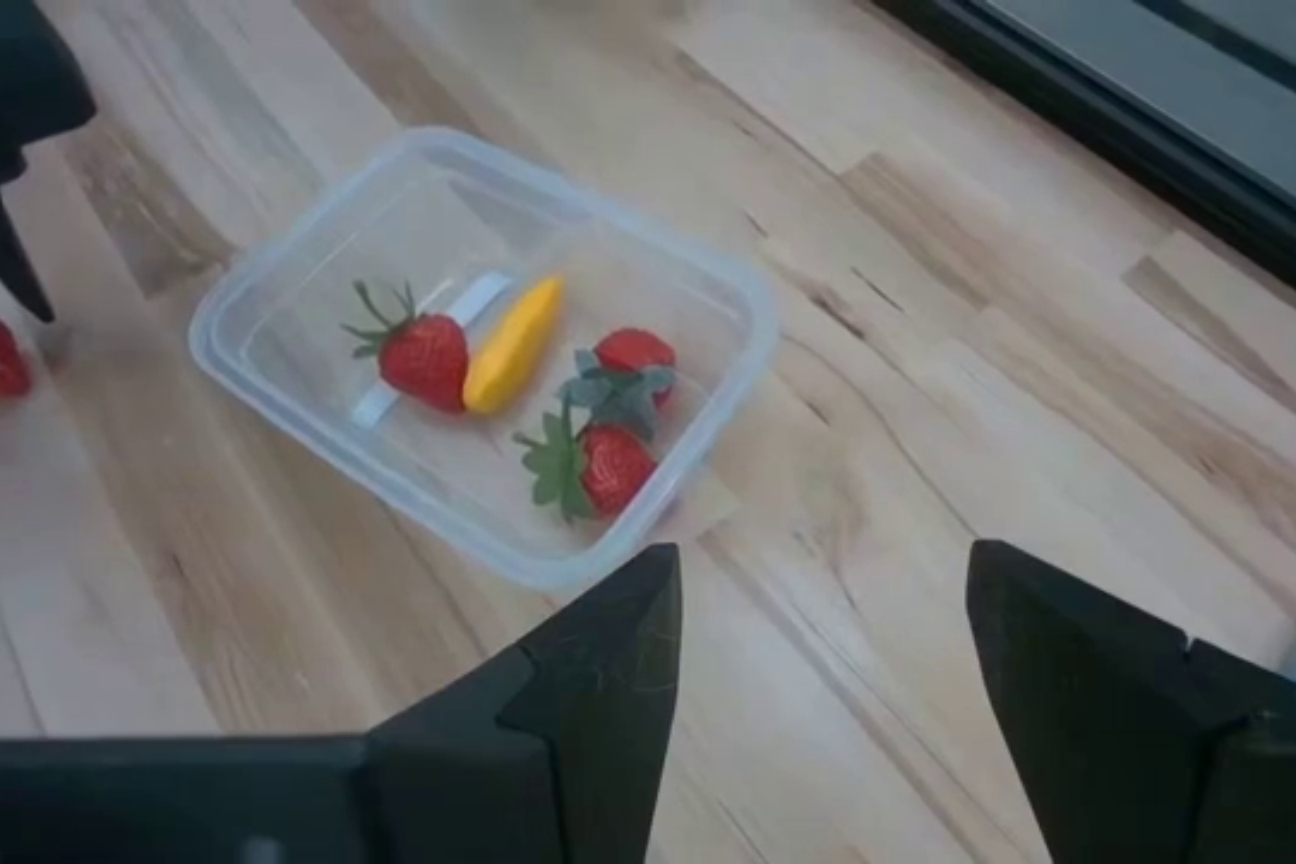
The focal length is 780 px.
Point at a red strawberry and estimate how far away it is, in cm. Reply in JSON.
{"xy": [8, 380], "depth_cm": 30.0}
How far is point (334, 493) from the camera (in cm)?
28.3
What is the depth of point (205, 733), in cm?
24.6
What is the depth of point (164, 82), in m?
0.39
